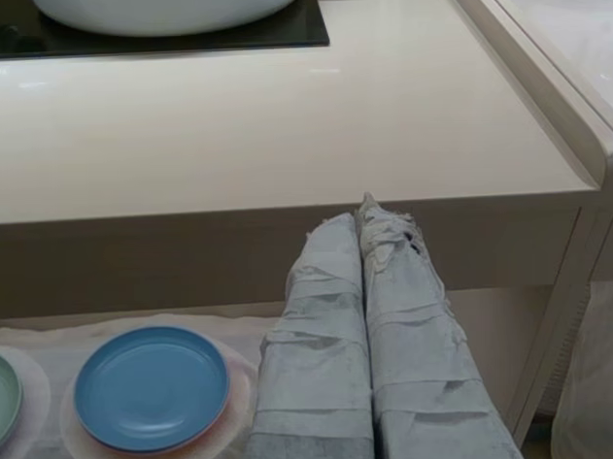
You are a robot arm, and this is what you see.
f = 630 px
[request] does the camera sit more than 0.4 meters from pixel <262, 40>
[reply] Yes
[request] How distant is pixel <262, 40> from pixel <253, 94>? In metres, please.
[reply] 0.118
[request] Distance of pixel <253, 94> from the lens? In metres, please.
[reply] 0.557
[request] Pixel <548, 366> vs pixel <19, 287>: is the first one nearer the camera?
[reply] No
[request] How far is pixel <19, 287> located from pixel <548, 366>? In metres, please.
[reply] 0.467
[request] I'm trying to figure out if pixel <300, 12> or pixel <525, 135> is closer to the camera. Which?
[reply] pixel <525, 135>
[request] Where along the depth axis is pixel <98, 172>, counting from the camera? In metres, please.
[reply] 0.460
